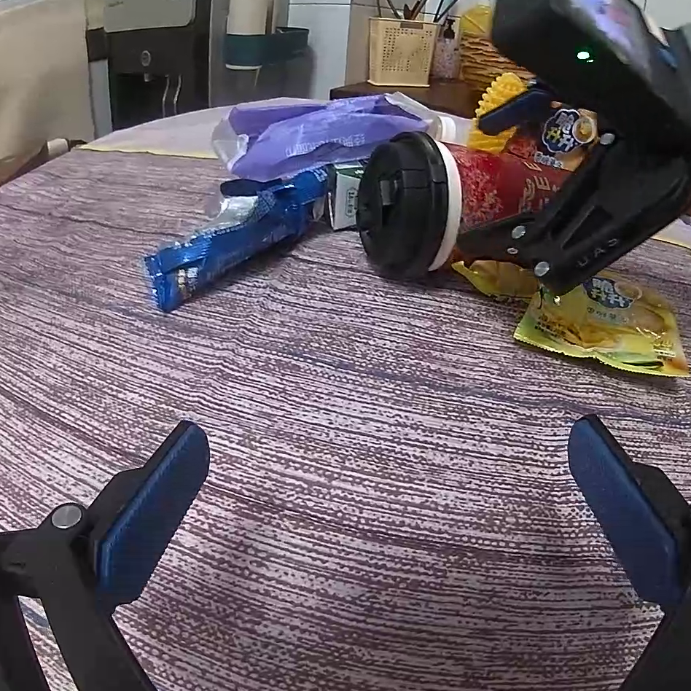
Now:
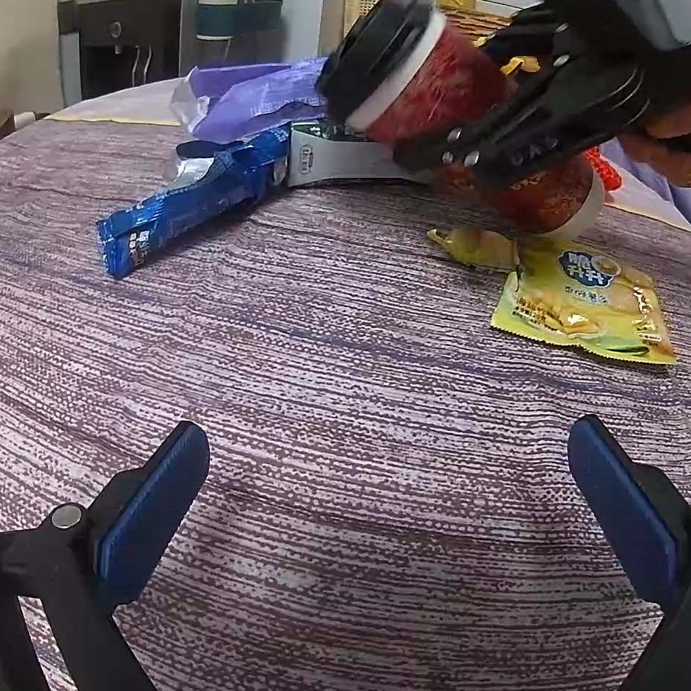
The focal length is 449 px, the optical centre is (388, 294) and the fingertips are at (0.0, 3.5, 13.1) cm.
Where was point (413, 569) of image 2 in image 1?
[451, 580]
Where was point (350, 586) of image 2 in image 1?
[394, 595]
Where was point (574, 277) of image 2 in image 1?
[596, 299]
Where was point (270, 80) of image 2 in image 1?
[305, 121]
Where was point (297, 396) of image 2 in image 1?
[343, 424]
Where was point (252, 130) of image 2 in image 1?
[290, 169]
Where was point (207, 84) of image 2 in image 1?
[245, 123]
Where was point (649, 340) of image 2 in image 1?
[664, 356]
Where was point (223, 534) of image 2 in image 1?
[277, 550]
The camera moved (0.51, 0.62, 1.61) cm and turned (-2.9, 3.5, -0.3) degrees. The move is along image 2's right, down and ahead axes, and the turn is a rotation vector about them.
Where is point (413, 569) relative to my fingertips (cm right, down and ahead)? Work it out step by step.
In image 1: (451, 580)
Lens distortion: too large to triangulate
Depth ≈ 12.2 cm
Right of the camera ≈ 0.8 cm
Down from the camera ≈ 8.7 cm
From the fingertips = (right, down, depth) - fingertips = (0.8, 8.7, 12.2) - (0.0, 3.5, 13.1) = (0.8, 5.2, -0.9) cm
Would closing now pinch that exact spot? no
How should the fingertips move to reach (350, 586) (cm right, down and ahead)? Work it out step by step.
In image 1: (394, 595)
Lens distortion: too large to triangulate
Depth ≈ 11.5 cm
Right of the camera ≈ -1.2 cm
Down from the camera ≈ 8.9 cm
From the fingertips = (right, down, depth) - fingertips = (-1.2, 8.9, 11.5) - (0.0, 3.5, 13.1) = (-1.2, 5.4, -1.6) cm
Would closing now pinch that exact spot? no
